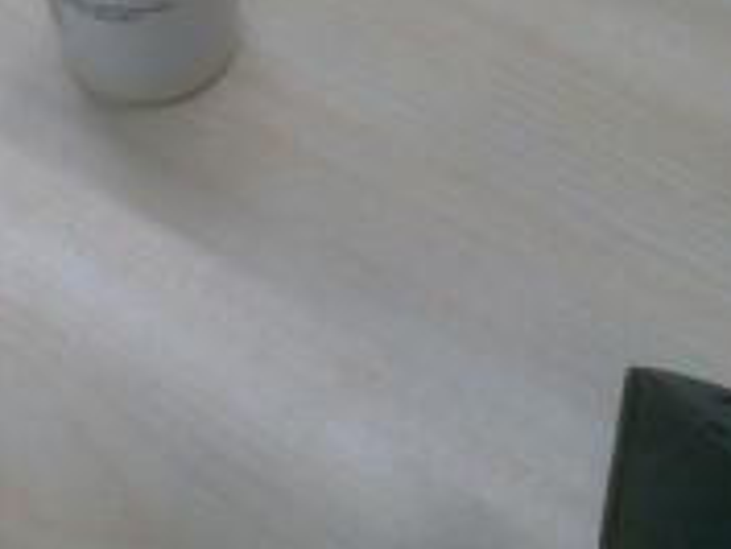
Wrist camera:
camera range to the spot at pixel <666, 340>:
14 cm.
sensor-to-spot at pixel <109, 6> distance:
13 cm.
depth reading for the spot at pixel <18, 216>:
13 cm.
